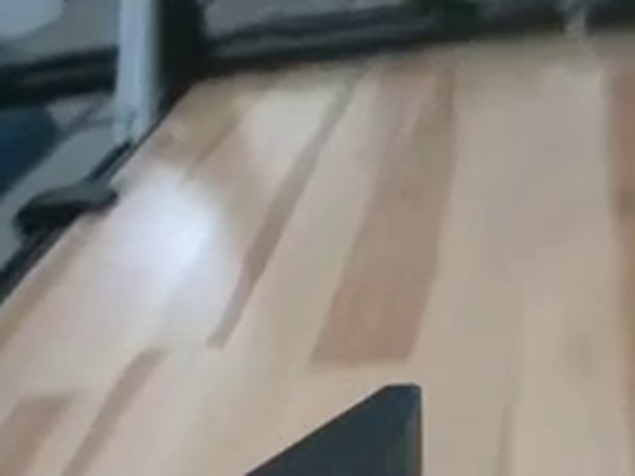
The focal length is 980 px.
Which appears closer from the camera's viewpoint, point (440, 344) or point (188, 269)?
point (440, 344)

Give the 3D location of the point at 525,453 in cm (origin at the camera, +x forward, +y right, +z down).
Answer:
(33.8, 7.3, 7.6)

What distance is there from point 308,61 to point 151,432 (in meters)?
0.443

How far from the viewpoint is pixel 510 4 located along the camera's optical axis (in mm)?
747

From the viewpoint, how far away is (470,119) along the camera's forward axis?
619 mm

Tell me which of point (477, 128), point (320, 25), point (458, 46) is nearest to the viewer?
point (477, 128)

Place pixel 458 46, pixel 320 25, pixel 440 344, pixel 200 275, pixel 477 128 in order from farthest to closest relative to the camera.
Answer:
pixel 320 25
pixel 458 46
pixel 477 128
pixel 200 275
pixel 440 344

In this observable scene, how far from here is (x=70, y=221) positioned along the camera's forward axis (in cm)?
62.7

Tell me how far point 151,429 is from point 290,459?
33.9cm

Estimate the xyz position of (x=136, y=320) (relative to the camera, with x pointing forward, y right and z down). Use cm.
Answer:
(49.7, -8.3, 4.0)

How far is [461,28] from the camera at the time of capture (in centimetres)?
76.0

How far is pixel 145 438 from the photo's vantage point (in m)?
0.409

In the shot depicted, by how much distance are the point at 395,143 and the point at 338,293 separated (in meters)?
0.171

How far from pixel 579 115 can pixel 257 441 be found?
1.012 ft

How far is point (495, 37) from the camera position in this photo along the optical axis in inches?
29.49

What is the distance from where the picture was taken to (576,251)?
447 millimetres

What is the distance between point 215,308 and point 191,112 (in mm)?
300

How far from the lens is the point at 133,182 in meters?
0.658

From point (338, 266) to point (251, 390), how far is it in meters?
0.097

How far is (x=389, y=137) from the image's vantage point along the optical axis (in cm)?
62.5

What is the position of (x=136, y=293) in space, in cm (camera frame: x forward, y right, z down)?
(52.2, -8.7, 2.8)

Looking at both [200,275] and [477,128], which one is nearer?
[200,275]
